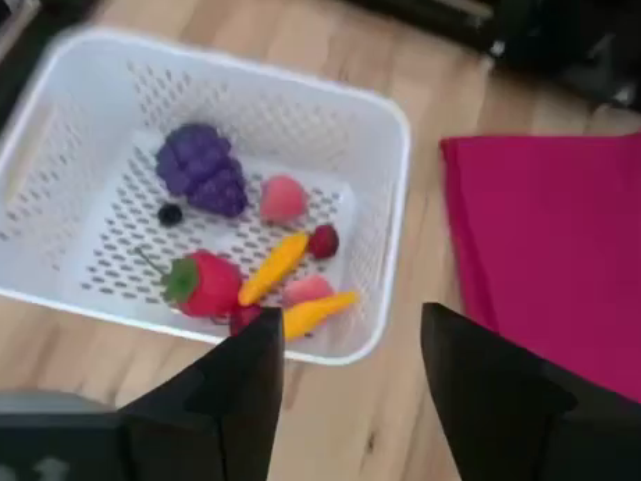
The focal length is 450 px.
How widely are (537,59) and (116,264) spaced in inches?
13.90

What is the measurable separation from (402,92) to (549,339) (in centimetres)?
21.2

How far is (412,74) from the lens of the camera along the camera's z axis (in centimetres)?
36.9

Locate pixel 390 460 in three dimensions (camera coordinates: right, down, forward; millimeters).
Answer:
(41, 132, 268)

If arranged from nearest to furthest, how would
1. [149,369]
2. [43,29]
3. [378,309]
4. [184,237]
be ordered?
[378,309]
[149,369]
[184,237]
[43,29]

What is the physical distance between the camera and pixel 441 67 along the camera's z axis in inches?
14.81

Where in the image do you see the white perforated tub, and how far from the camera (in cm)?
[193, 64], 24.9 cm

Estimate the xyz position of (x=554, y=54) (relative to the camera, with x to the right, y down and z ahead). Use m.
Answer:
(0.187, -0.149, 0.365)

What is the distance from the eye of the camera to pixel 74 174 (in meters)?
0.26

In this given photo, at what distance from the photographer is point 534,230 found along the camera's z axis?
324 millimetres

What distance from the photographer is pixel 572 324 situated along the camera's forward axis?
0.999ft

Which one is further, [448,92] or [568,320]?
[448,92]

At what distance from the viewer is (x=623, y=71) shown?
0.21 metres

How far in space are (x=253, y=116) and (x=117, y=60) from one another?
8.2cm

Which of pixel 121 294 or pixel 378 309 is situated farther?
pixel 121 294

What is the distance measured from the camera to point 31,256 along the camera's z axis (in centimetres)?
23.8

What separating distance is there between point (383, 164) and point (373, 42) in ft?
0.53

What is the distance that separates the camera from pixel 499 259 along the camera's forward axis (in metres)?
0.31

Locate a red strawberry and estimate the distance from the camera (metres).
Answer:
(207,285), 0.252 metres
